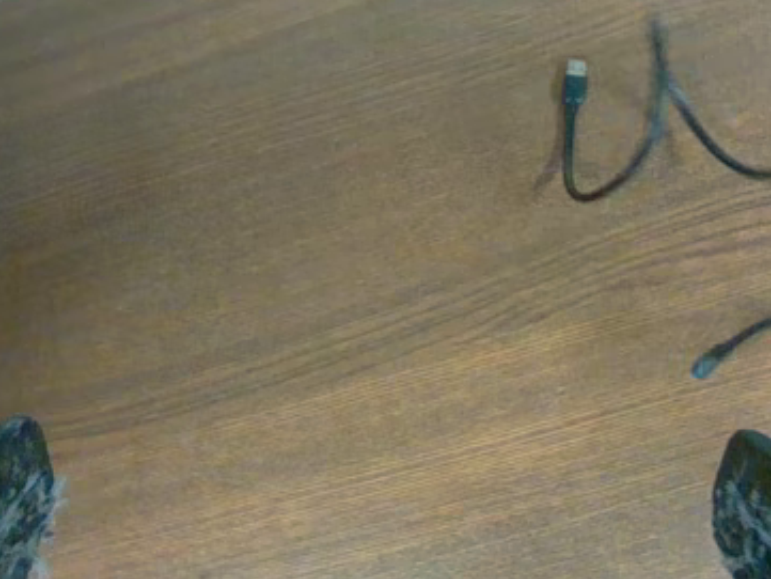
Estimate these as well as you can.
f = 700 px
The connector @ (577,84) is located 41 cm from the end effector's fingertips.
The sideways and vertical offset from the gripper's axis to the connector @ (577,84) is 12 cm to the right and 5 cm down.
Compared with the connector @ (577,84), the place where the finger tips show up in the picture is lower.
